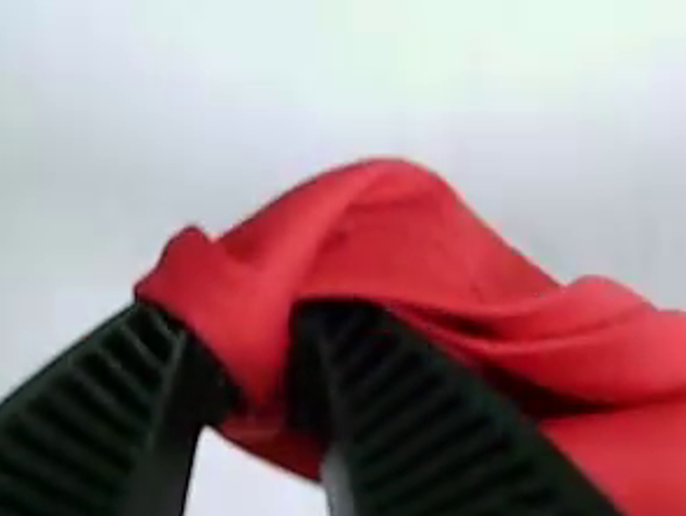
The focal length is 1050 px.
Input: How much farther away does point (438, 56) sit than point (480, 407), in millimeters?
Output: Approximately 298 millimeters
Input: How much farther away does point (489, 112) sit than point (87, 461), in millimeters?
Output: Approximately 294 millimeters
Input: What's the range from the camera to point (622, 145), in millimeters?
Output: Approximately 382 millimeters
Input: Give me the range from the camera to point (154, 187). Give it in millimeters.
Output: Approximately 404 millimeters
Input: Check whether the distance from the camera to point (249, 484) is below 500 millimeters.
Output: Yes
